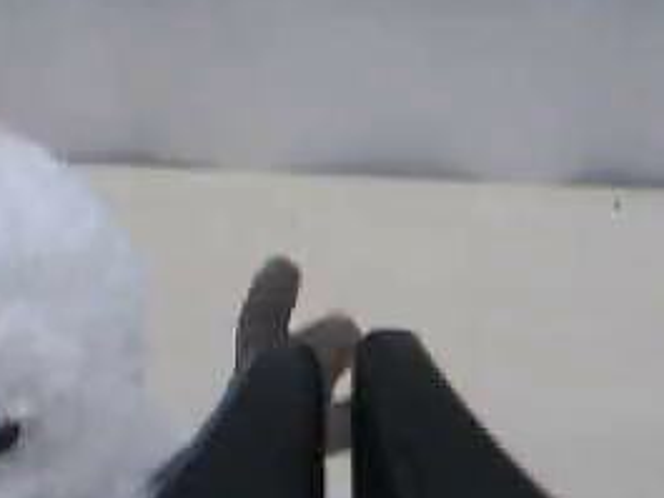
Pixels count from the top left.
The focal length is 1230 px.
Q1. Camera-to-point <294, 444> range? Use a full sentence.
A1. The distance between the camera and point <294, 444> comes out to 95 millimeters.

Q2. Say which is nearer to the lens: point <552, 371> or point <544, 259>. Use a full sentence.
A2. Comparing point <552, 371> with point <544, 259>, the nearer to the camera is point <552, 371>.

Q3. Measure point <544, 259> to point <48, 83>, straight line. Use a full sentence.
A3. The distance separating point <544, 259> and point <48, 83> is roughly 297 millimeters.

Q4. Estimate the true distance between point <552, 371> and point <334, 8>. Use a full sentence.
A4. The Euclidean distance from point <552, 371> to point <334, 8> measures 249 millimeters.

Q5. Length of the straight line joining point <409, 186> and point <294, 444>? Use a full sentence.
A5. Measured point to point, point <409, 186> and point <294, 444> are 616 millimeters apart.

Q6. please estimate depth for point <409, 186>
Use a full sentence.
A6. Measured from the camera, point <409, 186> is 706 millimeters away.

Q7. what is distance of point <334, 8> to the camera
Use a full sentence.
A7. From the viewpoint of this photo, point <334, 8> is 681 millimeters away.

